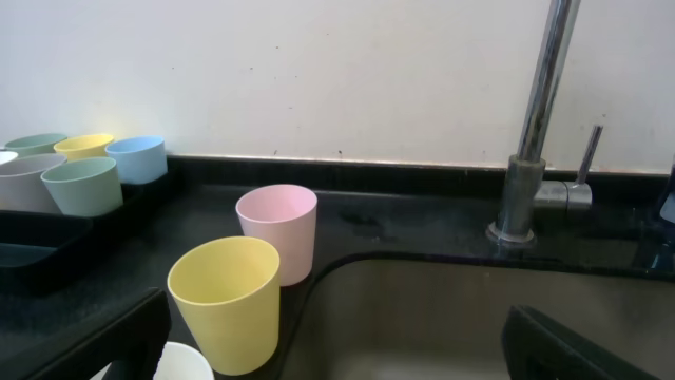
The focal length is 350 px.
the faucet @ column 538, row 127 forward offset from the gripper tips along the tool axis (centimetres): 27.4
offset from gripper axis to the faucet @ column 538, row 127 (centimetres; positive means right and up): (+20.3, -3.4)
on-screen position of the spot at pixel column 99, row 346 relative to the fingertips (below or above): below
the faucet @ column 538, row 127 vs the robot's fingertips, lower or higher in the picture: higher
